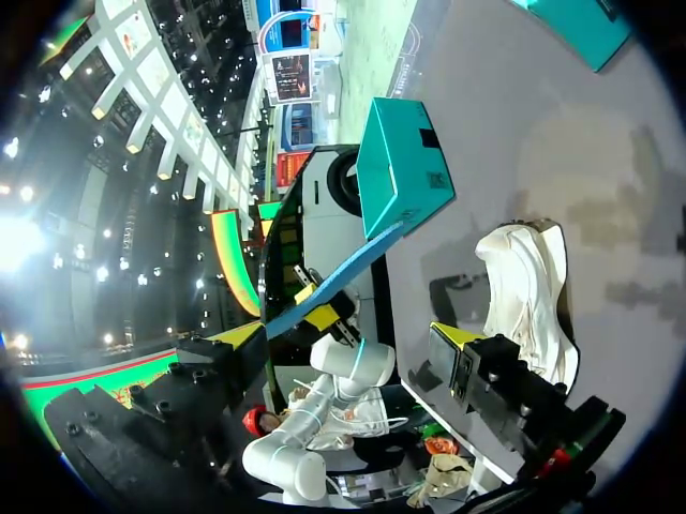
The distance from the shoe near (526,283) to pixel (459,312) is 0.31 m.
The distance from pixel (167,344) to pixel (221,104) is 8.07 m.
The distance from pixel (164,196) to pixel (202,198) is 1.59 m.
